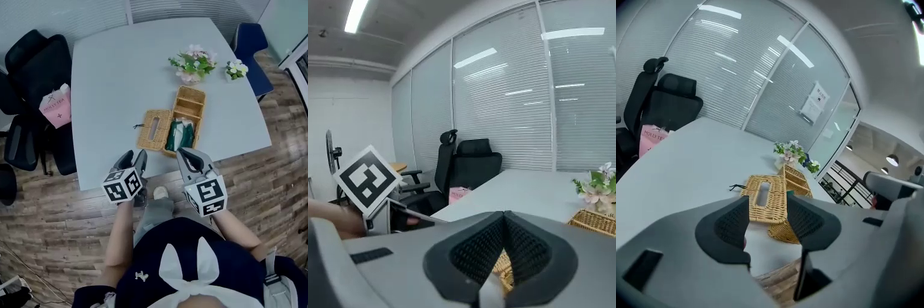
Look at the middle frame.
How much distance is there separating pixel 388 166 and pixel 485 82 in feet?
4.101

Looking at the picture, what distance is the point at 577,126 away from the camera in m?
0.642

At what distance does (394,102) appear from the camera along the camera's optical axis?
2.885 meters

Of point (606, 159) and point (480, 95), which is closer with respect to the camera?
point (606, 159)

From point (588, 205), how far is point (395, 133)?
3.419 metres

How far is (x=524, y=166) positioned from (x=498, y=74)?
891 millimetres

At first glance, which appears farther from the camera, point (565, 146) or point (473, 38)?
point (473, 38)

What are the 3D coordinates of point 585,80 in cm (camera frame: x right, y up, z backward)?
(84.5, 55.2, -53.9)

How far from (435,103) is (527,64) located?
1279 millimetres

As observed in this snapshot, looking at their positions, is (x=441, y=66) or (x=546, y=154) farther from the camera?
(x=441, y=66)

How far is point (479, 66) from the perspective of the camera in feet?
3.823

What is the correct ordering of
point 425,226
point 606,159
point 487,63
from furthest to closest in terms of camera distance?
point 487,63, point 606,159, point 425,226

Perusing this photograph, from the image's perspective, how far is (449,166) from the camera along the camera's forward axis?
1.214 meters

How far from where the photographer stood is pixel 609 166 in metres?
0.233

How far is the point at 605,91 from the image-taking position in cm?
44.7

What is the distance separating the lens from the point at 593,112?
1.772 ft

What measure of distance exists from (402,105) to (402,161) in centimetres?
116.7

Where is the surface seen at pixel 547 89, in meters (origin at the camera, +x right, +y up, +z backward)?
(0.628, 0.508, -0.749)

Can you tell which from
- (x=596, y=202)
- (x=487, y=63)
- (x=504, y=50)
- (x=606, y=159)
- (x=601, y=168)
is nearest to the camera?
(x=596, y=202)

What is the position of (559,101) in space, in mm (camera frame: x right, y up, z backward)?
(703, 405, -709)

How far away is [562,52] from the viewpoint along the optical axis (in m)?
0.610

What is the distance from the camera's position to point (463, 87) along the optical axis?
1.339 metres

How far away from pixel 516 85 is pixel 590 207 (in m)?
1.038
